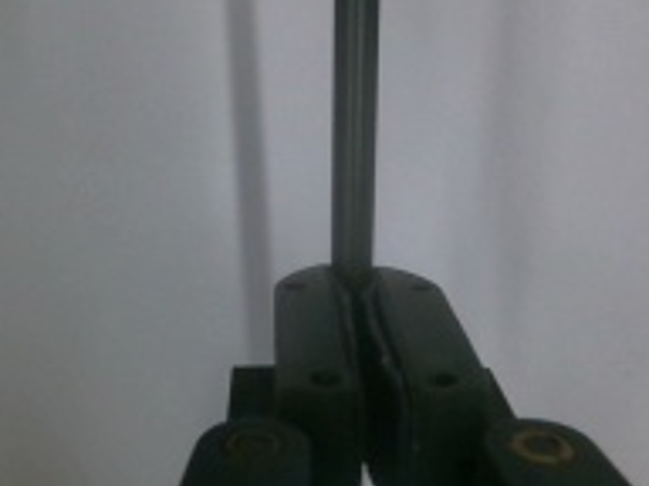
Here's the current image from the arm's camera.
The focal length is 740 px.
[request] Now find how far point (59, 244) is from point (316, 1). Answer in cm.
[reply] Approximately 7.5 cm.
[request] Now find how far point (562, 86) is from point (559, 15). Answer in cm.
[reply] Approximately 1.5 cm.
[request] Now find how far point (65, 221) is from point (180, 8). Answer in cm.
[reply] Approximately 5.1 cm.
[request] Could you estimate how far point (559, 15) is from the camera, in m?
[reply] Approximately 0.161 m.
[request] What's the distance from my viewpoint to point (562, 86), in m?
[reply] Approximately 0.161 m.
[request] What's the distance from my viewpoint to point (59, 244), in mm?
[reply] Approximately 154 mm.
